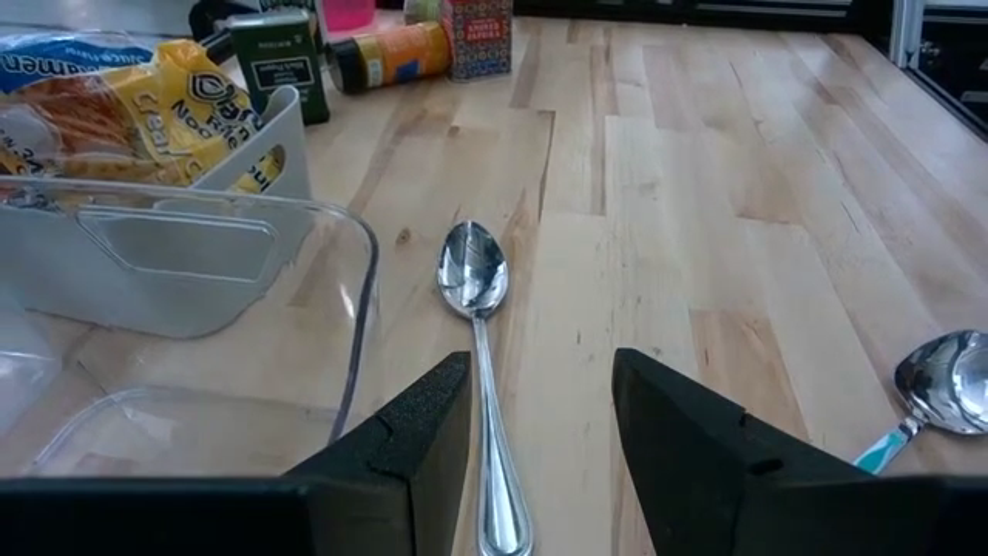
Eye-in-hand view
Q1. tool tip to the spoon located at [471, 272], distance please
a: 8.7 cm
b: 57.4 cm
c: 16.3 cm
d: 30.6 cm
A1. c

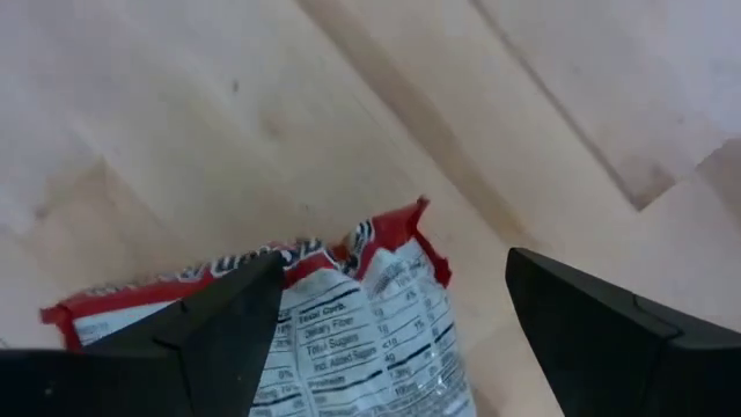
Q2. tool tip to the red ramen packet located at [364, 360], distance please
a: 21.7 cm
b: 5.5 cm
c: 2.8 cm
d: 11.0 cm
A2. c

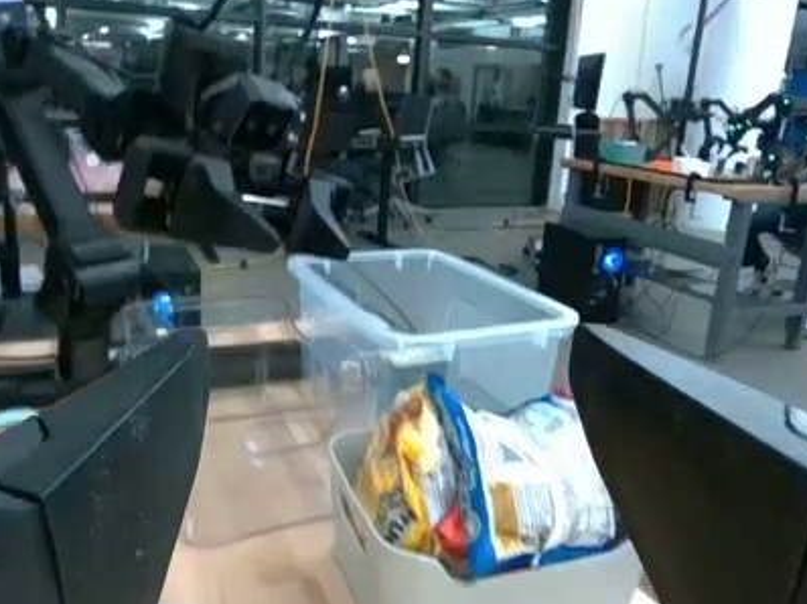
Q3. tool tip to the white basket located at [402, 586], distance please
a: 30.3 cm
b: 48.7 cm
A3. a

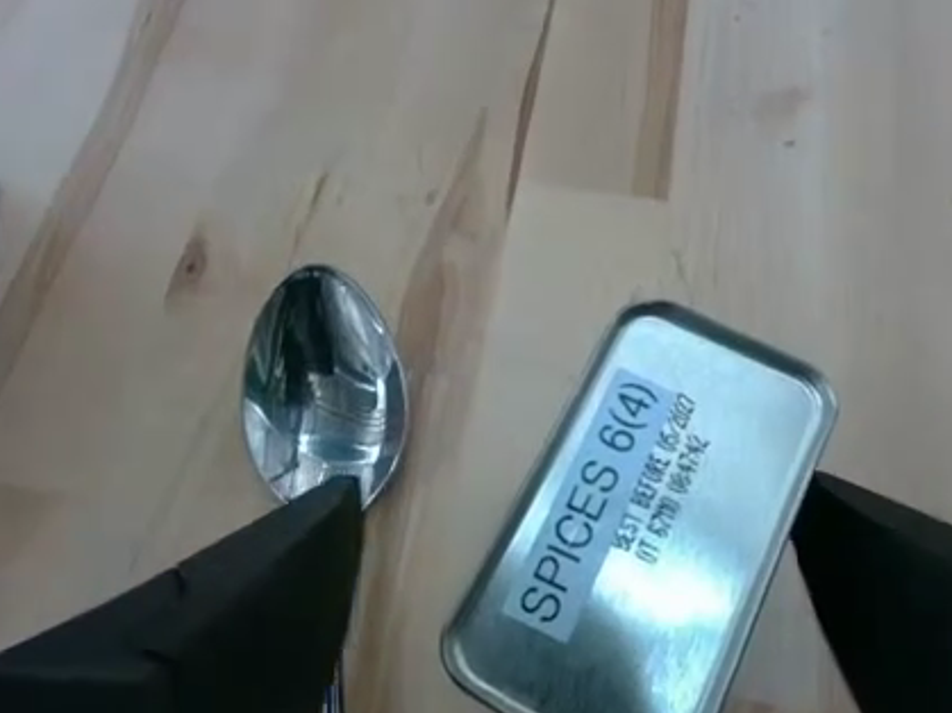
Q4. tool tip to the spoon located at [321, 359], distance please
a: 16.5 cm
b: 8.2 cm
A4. b

